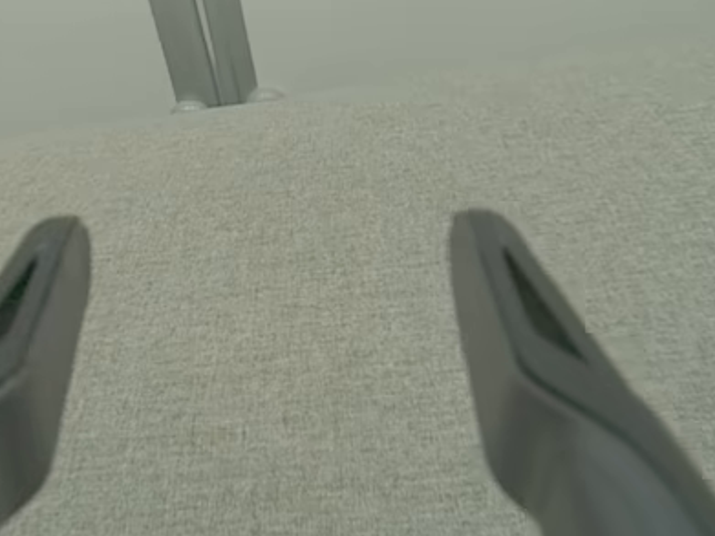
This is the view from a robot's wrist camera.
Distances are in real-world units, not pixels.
how far pixel (286, 535) from pixel (602, 123)
Answer: 0.231 metres
distance camera pixel (509, 169)
Answer: 0.364 metres
Report the point-to-point distance between pixel (509, 169) and pixel (236, 156).
Answer: 0.121 metres
Which of pixel (405, 271) and pixel (286, 535) is at the greater distance from the camera?
Answer: Pixel (405, 271)
Of the two, pixel (245, 268) and pixel (236, 156), which one is farther back?
Answer: Pixel (236, 156)
From this vantage point, how far off is pixel (149, 220)?
Answer: 0.364 metres
Less than 0.2 metres from the camera: is that where pixel (602, 123) is? Write 1 for yes and 0 for no.
Answer: 0
